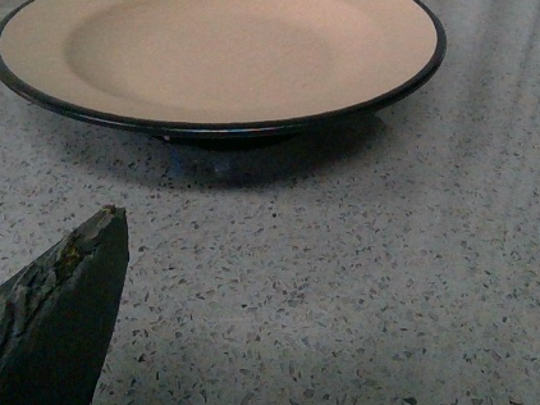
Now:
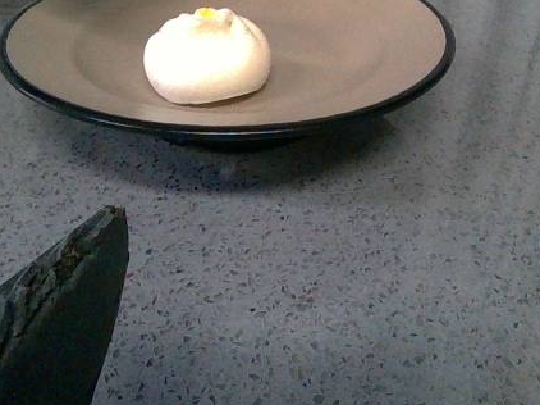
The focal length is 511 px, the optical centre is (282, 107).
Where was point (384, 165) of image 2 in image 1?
[376, 163]
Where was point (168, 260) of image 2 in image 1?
[160, 257]
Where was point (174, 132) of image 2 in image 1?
[166, 130]
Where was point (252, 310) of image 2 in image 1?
[244, 306]
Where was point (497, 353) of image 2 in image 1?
[485, 347]
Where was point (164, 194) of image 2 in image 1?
[157, 192]
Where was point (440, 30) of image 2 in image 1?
[432, 28]
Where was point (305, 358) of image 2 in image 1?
[295, 353]
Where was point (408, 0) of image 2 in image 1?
out of view
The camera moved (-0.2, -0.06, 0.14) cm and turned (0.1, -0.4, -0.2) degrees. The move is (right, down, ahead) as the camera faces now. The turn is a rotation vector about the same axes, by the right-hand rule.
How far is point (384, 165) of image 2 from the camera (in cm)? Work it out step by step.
Same point in image 1: (376, 163)
Lens distortion: small
With the camera's turn undone = (376, 163) rotated by (-0.1, 0.4, 0.2) degrees = (380, 164)
Shift in x = 380 - 384 = -4 px, too small to triangulate
Estimated depth ≈ 23.6 cm
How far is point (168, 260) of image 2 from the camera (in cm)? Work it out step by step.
Same point in image 1: (160, 257)
Lens distortion: small
With the camera's turn undone = (160, 257) rotated by (-0.1, 0.4, 0.2) degrees = (163, 257)
Shift in x = 163 - 168 = -5 px, too small to triangulate
Estimated depth ≈ 18.5 cm
